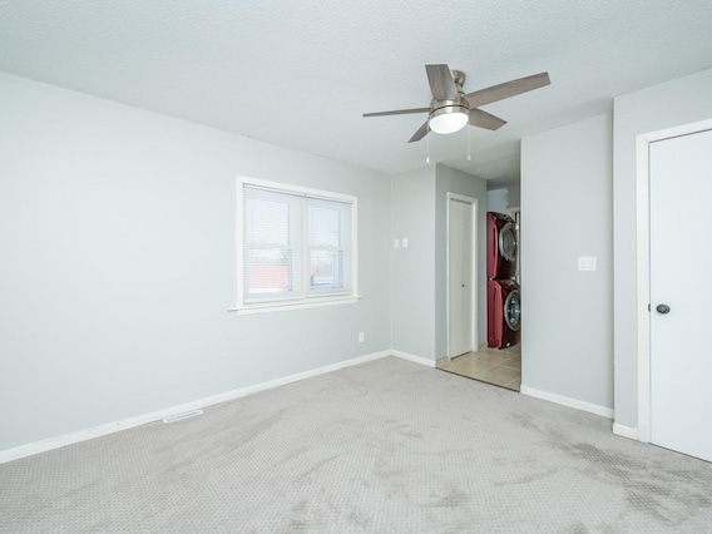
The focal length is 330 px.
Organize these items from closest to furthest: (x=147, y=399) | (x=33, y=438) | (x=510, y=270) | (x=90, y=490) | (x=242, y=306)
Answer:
(x=90, y=490) < (x=33, y=438) < (x=147, y=399) < (x=242, y=306) < (x=510, y=270)

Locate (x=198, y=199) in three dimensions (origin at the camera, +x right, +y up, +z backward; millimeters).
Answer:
(-1391, 589, -2825)

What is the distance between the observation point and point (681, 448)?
7.49ft

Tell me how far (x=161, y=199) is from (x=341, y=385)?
7.93 feet

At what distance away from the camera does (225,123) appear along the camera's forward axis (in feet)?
9.25

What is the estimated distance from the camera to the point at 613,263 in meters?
2.69

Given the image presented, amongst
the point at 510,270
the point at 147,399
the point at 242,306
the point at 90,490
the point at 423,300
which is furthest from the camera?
the point at 510,270

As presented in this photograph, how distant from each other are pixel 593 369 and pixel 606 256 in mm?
954

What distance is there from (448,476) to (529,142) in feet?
9.61

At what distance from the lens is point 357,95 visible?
2.38 m

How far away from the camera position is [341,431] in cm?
246

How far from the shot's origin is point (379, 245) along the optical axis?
4.42 meters

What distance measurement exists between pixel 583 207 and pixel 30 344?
4.31 m

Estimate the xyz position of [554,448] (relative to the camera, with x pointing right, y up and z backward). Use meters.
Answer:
(1.33, -1.22, -2.29)

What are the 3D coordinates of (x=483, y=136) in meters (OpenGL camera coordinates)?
(1.19, 1.24, -3.18)

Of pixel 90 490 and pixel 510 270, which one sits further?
pixel 510 270

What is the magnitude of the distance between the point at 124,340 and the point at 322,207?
2.34 meters

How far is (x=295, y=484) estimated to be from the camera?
1.85 m

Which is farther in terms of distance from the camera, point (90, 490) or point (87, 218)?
point (87, 218)

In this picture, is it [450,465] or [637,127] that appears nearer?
[450,465]

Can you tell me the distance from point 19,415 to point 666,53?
4562 millimetres

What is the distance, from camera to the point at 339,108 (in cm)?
257

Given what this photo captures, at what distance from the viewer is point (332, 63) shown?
1992mm
